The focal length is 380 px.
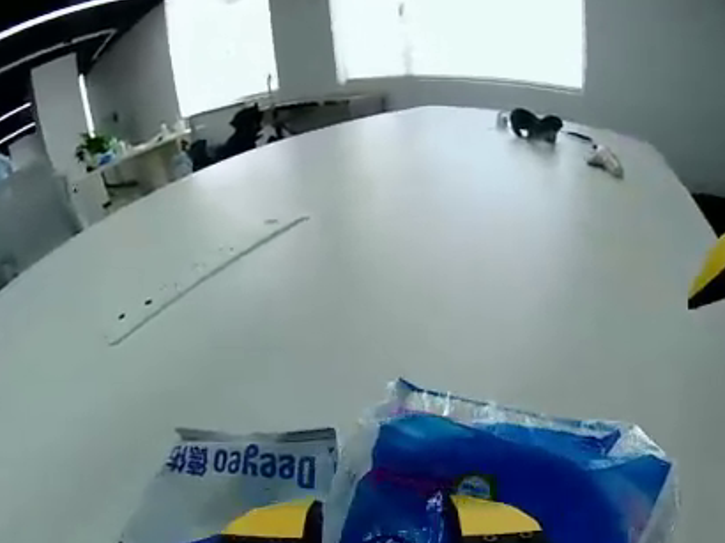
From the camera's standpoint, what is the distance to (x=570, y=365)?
0.722ft

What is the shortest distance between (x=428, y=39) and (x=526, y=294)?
248.0 cm

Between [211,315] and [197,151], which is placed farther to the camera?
[197,151]

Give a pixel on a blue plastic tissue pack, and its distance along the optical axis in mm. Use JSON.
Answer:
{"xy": [547, 474], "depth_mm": 107}

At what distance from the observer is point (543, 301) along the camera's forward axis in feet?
0.933

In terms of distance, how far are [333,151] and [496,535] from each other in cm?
86.5

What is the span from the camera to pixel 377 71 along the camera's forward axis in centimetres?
248.1

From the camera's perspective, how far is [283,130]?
9.206ft

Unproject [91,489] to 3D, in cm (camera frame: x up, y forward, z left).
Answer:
(-12.8, 16.2, 17.8)

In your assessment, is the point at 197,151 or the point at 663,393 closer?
the point at 663,393

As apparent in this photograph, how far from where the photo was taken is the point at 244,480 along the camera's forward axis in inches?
6.10

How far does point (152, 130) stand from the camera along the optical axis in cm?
417.5

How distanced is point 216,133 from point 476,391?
109.65 inches

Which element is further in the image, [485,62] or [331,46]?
[331,46]

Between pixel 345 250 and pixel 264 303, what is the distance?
110 mm

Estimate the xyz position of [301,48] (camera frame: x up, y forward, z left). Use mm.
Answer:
(1833, 2624, 483)

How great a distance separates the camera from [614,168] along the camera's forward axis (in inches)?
24.97

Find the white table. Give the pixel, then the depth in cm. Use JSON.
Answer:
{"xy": [441, 262], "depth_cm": 35.0}

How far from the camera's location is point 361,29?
237.3 cm
